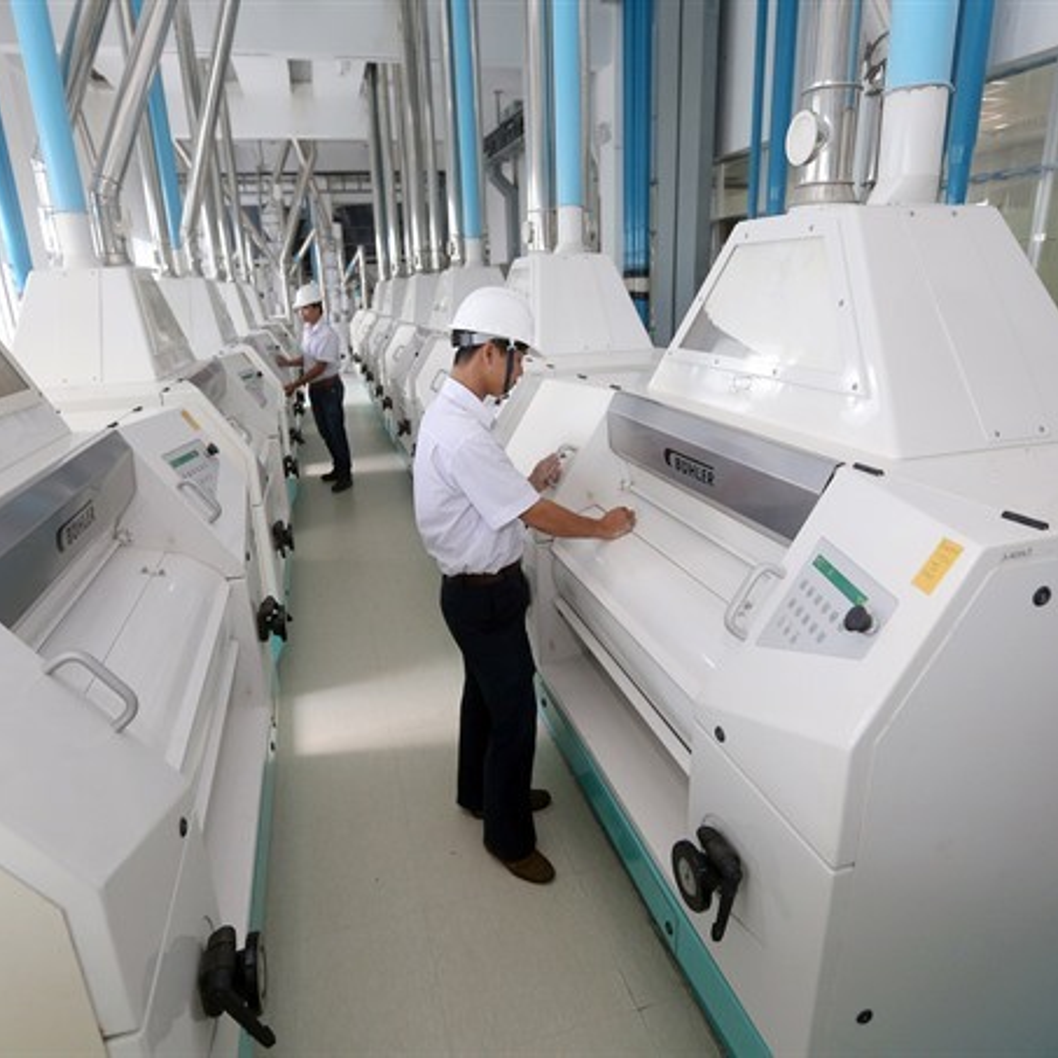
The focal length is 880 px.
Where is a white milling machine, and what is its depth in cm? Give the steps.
Location: (155, 370)
Opposite edges: (47, 272), (290, 547)
Apparent size = √((290 − 47)² + (547 − 272)²) = 367 px
Physical size ≈ 136.2 cm
Depth = focal length × physical size / apparent size = 880 × 136.2 / 367 = 326.6 cm
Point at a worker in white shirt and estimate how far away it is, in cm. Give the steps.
Location: (489, 568)
Opposite edges: (479, 293), (512, 872)
Apparent size = √((512 − 479)² + (872 − 293)²) = 580 px
Physical size ≈ 160.8 cm
Depth = focal length × physical size / apparent size = 880 × 160.8 / 580 = 244.0 cm
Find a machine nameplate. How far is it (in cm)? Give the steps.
Location: (720, 463)
Opposite edges: (608, 419), (813, 500)
Apparent size = √((813 − 608)² + (500 − 419)²) = 220 px
Physical size ≈ 53.9 cm
Depth = focal length × physical size / apparent size = 880 × 53.9 / 220 = 215.6 cm
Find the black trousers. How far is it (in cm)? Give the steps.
Location: (496, 708)
Opposite edges: (486, 585), (505, 858)
Apparent size = √((505 − 486)² + (858 − 585)²) = 274 px
Physical size ≈ 79.0 cm
Depth = focal length × physical size / apparent size = 880 × 79.0 / 274 = 253.7 cm
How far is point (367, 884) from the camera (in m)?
2.682
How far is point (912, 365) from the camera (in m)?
1.908
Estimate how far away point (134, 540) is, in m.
2.582
